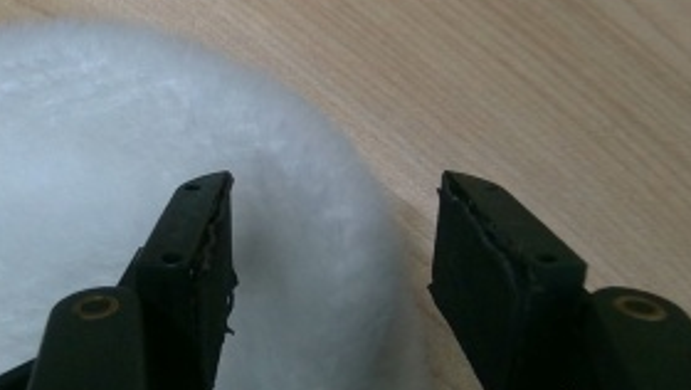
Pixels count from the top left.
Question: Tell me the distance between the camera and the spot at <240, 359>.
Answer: The depth is 5.1 inches.

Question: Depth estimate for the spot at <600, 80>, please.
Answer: The camera is 5.5 inches from the spot at <600, 80>.

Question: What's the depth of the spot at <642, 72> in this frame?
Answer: Approximately 5.5 inches.

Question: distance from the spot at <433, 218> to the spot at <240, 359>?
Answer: Best guess: 2.3 inches.

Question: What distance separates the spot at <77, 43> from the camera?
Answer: The spot at <77, 43> sits about 5.3 inches away.

